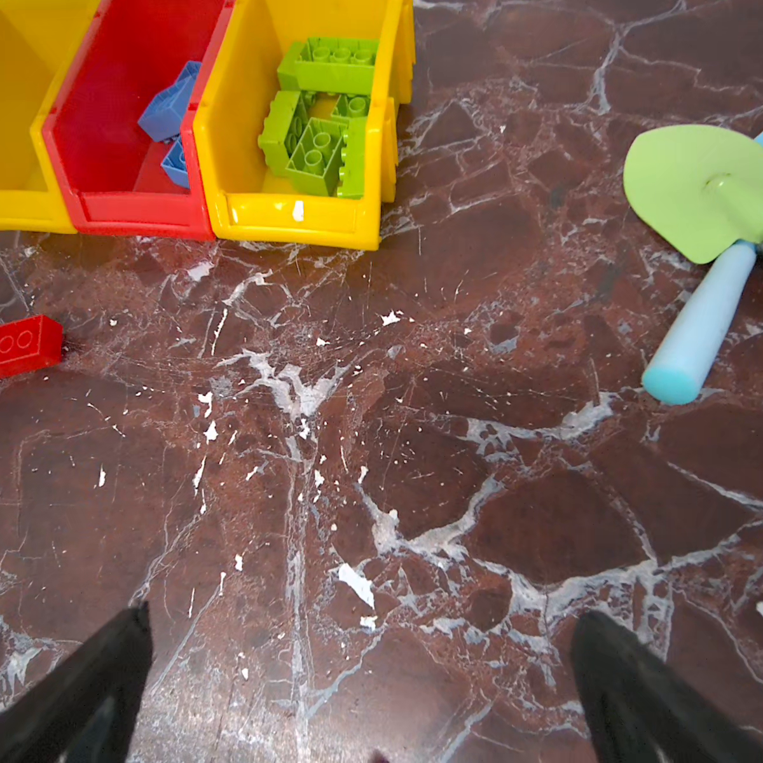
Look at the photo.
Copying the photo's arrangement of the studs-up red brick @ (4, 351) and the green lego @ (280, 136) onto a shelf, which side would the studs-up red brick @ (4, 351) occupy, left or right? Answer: left
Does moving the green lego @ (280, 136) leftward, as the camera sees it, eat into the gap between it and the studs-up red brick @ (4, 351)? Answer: yes
